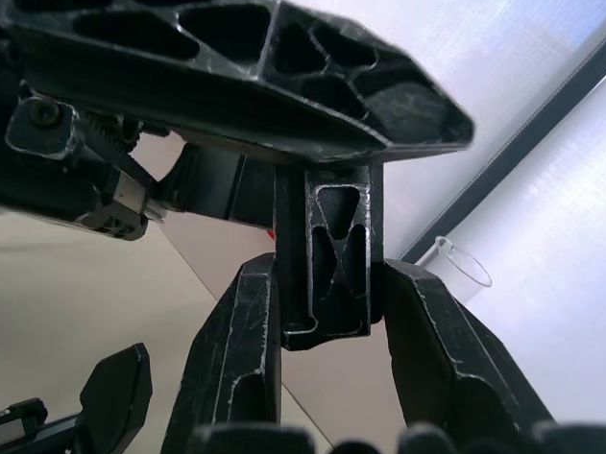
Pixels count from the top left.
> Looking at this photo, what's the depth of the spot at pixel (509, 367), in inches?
2.4 in
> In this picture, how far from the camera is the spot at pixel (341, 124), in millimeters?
68 mm
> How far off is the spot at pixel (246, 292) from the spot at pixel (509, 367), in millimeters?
48 mm
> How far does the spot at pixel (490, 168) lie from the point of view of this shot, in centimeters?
72.2 cm
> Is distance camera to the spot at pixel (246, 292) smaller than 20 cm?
Yes
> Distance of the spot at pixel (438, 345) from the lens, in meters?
0.063 m
